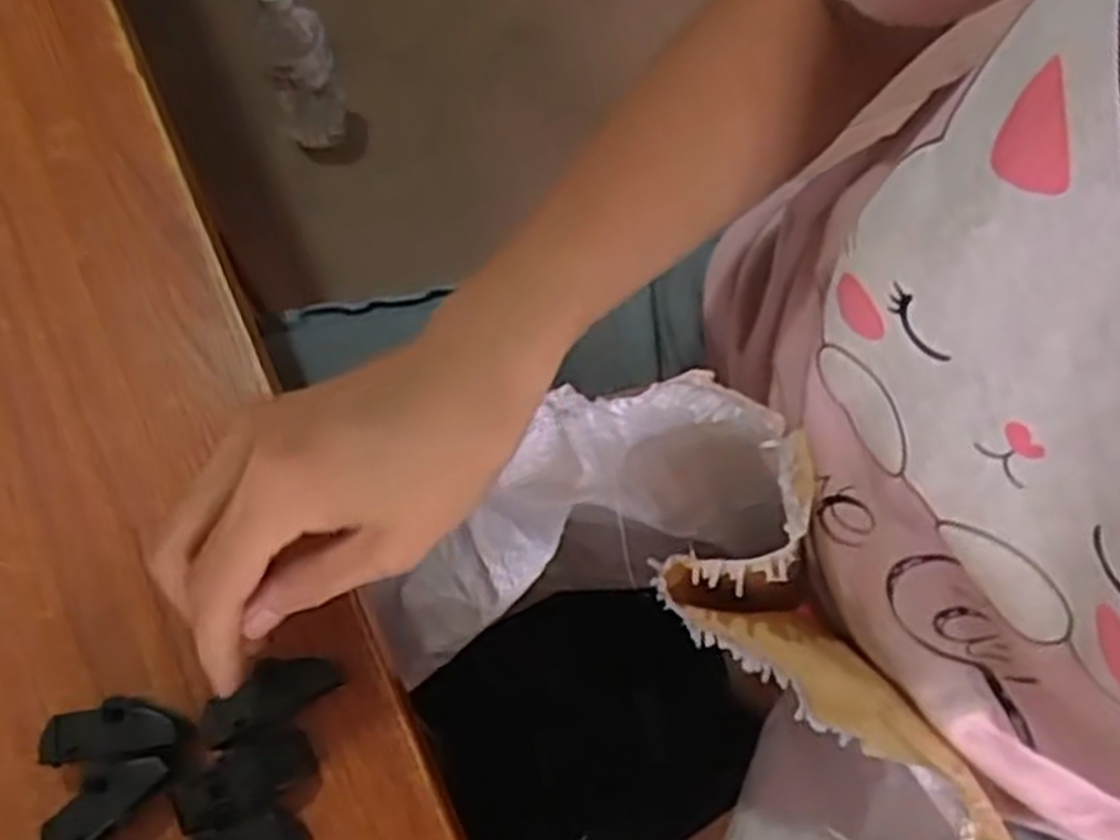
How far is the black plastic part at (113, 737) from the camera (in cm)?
32.6
